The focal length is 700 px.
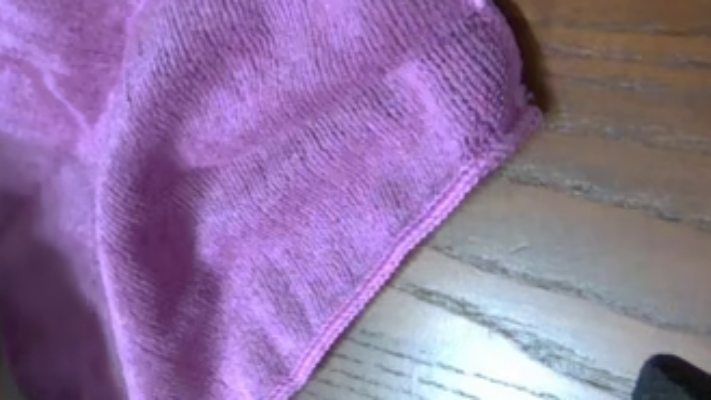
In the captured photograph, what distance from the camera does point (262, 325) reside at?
0.228 meters

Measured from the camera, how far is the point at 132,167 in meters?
0.205

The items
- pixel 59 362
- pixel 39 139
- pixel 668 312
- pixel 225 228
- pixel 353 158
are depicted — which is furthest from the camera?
pixel 59 362

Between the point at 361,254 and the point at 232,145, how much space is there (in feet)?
0.161

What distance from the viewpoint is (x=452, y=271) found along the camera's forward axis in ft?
0.630

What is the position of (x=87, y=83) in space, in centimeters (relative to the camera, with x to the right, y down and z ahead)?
(-9.1, -3.9, 22.8)

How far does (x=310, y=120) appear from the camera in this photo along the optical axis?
0.192 metres

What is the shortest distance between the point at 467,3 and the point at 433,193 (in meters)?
0.049

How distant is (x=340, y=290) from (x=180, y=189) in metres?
0.060

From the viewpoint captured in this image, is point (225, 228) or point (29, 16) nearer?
point (29, 16)

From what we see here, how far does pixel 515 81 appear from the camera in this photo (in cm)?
16.9

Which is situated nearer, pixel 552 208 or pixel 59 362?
pixel 552 208

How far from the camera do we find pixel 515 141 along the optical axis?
0.170 meters

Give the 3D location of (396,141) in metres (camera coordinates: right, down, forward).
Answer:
(0.010, -0.016, 0.186)

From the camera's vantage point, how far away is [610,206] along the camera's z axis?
16.6 cm

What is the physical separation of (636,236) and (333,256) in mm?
83

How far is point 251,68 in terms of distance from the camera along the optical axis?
185 millimetres

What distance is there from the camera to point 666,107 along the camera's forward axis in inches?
6.13

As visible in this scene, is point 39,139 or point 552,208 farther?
point 39,139

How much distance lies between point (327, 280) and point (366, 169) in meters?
0.039

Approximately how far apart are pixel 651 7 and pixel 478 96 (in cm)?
4.0

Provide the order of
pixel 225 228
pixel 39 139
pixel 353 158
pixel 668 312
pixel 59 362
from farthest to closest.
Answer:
pixel 59 362 → pixel 39 139 → pixel 225 228 → pixel 353 158 → pixel 668 312

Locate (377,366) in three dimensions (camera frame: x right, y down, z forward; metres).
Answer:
(0.006, 0.049, 0.211)
